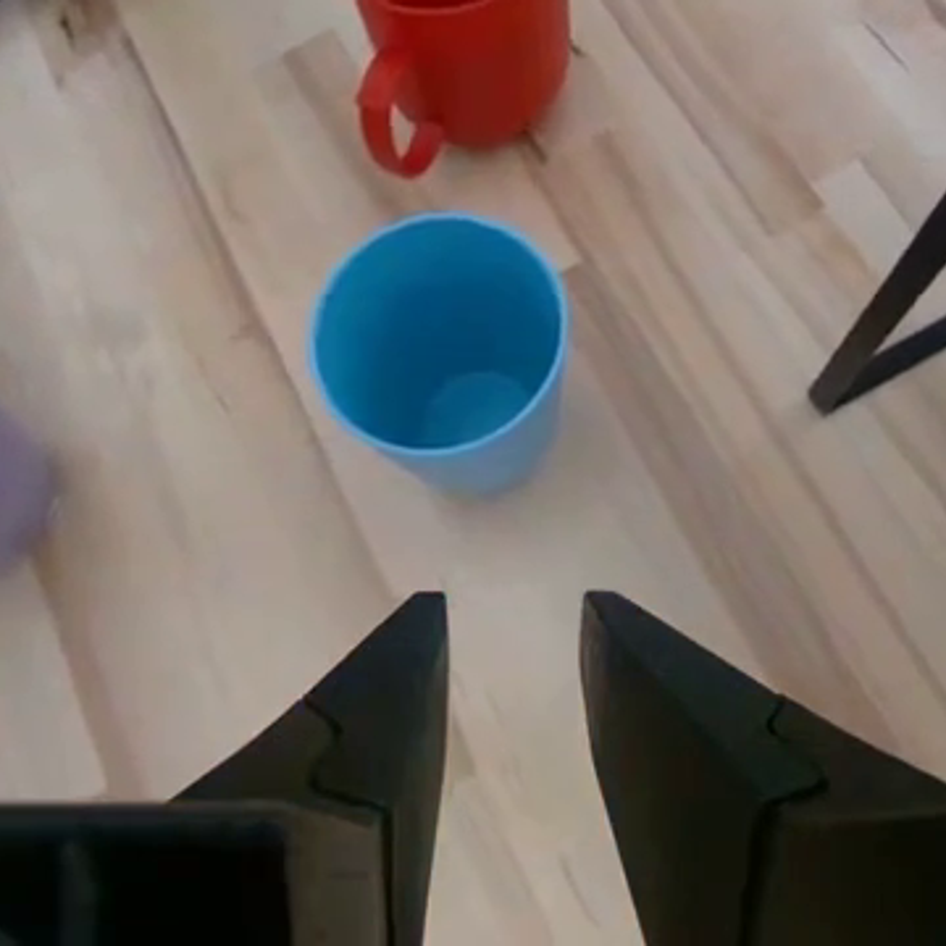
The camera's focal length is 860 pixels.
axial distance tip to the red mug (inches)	10
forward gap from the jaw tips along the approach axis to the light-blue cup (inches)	8
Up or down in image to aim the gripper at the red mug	up
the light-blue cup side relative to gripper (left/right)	left
